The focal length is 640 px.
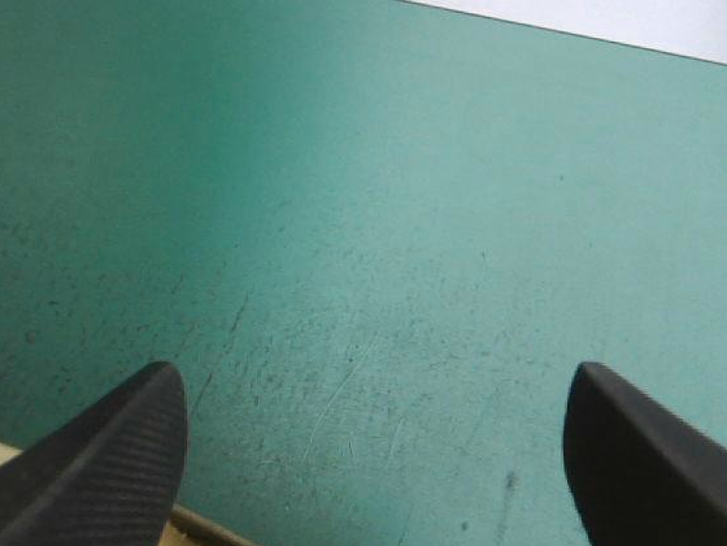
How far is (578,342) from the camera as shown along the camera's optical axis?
1.395ft

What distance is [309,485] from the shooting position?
0.39 m

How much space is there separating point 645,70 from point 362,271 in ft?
0.95

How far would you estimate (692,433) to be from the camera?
95mm

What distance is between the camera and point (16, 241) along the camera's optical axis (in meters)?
0.44

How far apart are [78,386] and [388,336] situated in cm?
19.6

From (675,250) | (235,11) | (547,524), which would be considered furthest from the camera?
(235,11)

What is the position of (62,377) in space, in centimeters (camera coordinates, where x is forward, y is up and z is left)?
(40.8, -6.5, 18.7)

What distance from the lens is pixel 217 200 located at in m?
0.46

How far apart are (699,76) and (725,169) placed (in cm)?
8.9

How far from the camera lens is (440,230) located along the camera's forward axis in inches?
17.88

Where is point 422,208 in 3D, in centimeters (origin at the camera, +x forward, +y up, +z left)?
(46.1, 4.6, -4.3)

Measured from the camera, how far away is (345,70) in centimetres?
50.8

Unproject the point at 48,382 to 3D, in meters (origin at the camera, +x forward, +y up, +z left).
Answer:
(0.406, -0.068, 0.195)

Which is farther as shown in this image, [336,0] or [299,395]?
[336,0]

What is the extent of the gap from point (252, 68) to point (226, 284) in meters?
0.19

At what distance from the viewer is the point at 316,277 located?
1.437ft

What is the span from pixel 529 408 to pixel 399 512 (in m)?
0.10

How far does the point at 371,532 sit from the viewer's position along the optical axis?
0.38 m

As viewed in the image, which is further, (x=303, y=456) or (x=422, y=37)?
(x=422, y=37)

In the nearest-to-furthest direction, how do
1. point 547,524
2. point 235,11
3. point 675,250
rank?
point 547,524
point 675,250
point 235,11

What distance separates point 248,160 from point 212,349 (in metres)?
0.14

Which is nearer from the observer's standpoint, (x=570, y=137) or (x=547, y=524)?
(x=547, y=524)
